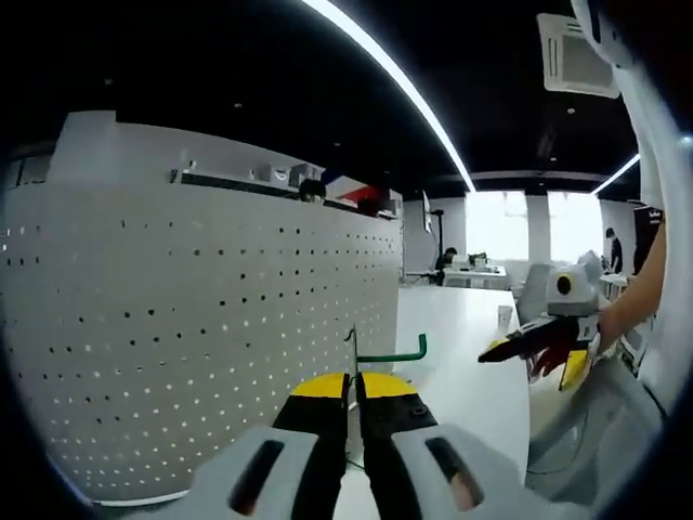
the spot at column 231, row 314 range from camera - 0.213 meters
camera range to the spot at column 263, row 231 - 0.242 meters
distance the spot at column 223, row 142 to the spot at column 263, row 231 - 2.930 meters
depth reading for the spot at column 222, row 156 - 2.293 meters
the spot at column 167, row 301 depth - 0.158 meters
the spot at column 253, row 425 ↔ the spot at column 222, row 156 distance - 2.963 meters
the spot at column 253, row 425 vs the spot at column 223, row 142 nearer - the spot at column 253, row 425
the spot at column 239, row 207 depth value - 0.216 meters
